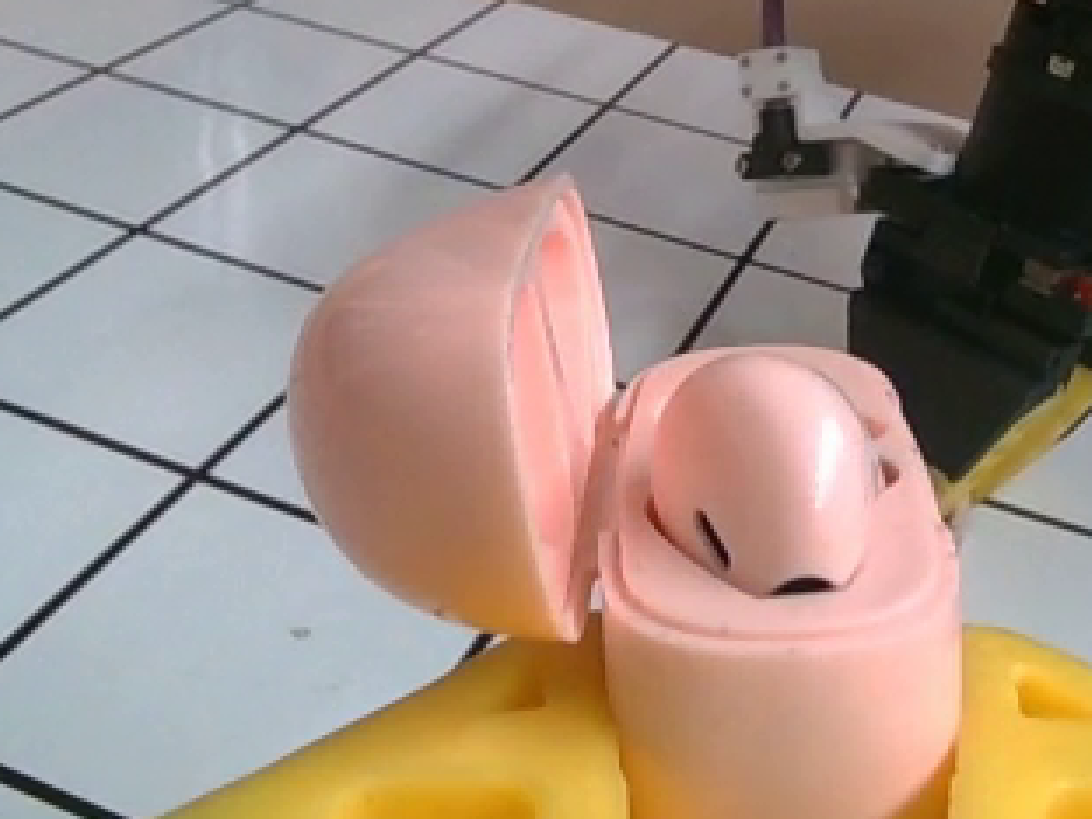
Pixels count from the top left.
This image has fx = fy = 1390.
**If a flashlight at the lid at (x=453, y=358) were aimed straight at the earbud at (x=764, y=460), which way across the photo would its beam point, left or right?**
right

**If the lid were pushed straight toward the earbud at (x=764, y=460), which way would it move from the camera's view, right or left?**
right

